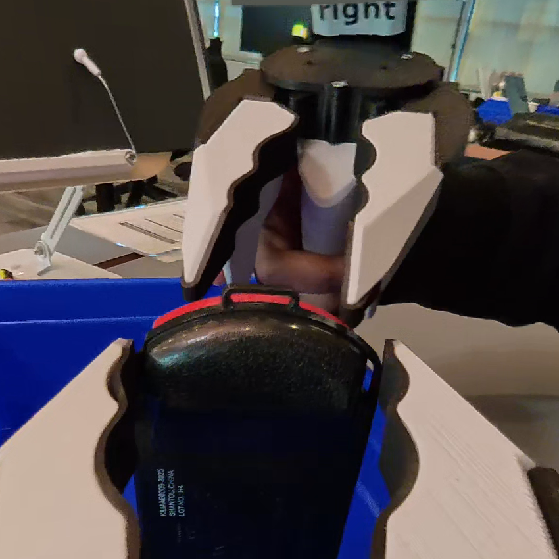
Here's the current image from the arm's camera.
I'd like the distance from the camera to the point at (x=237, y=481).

The distance between the lens and the point at (x=237, y=481) is 13.1 cm.

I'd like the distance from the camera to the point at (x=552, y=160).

The distance between the lens and the point at (x=552, y=160) is 39.6 cm.

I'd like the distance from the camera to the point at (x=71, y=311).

The distance between the lens and the point at (x=71, y=311) is 33.5 cm.

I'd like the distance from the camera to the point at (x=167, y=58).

The distance between the lens and the point at (x=167, y=58) is 57.9 cm.

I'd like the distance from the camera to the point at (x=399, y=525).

The distance between the lens and the point at (x=399, y=525) is 7.4 cm.

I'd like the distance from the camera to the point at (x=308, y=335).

The distance between the lens and the point at (x=308, y=335) is 12.5 cm.

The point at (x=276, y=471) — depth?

As far as I can tell, the point at (x=276, y=471) is 13.1 cm from the camera.

